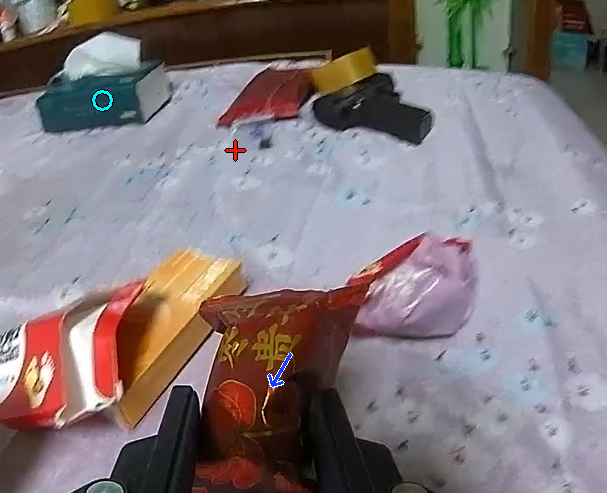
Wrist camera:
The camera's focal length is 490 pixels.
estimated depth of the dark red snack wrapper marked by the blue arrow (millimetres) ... 114
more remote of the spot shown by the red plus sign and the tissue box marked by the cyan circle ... tissue box marked by the cyan circle
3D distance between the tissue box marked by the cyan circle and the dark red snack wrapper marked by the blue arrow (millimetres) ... 489
